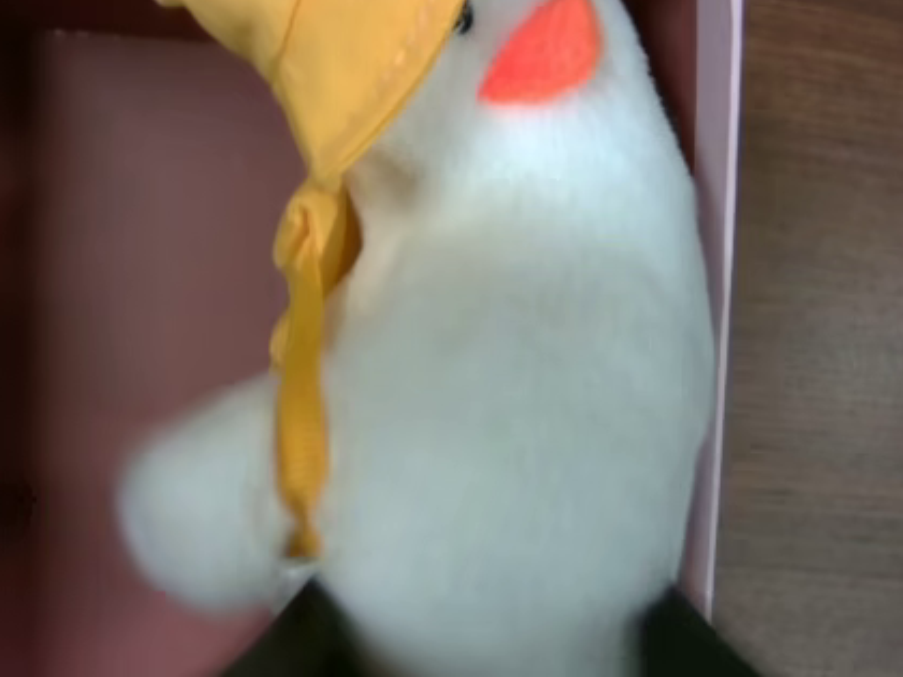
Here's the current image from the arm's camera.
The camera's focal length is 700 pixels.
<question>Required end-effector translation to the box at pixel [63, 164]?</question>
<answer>11.6 cm to the left, 2.5 cm up, 10.6 cm forward</answer>
